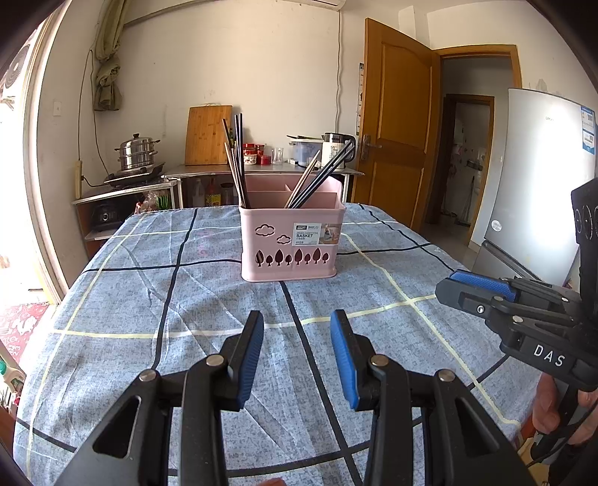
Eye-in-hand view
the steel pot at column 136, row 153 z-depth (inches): 40
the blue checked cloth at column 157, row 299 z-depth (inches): 11
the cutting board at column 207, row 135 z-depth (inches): 52
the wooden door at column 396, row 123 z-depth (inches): 53
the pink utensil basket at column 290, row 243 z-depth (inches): 12
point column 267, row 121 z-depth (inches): 57
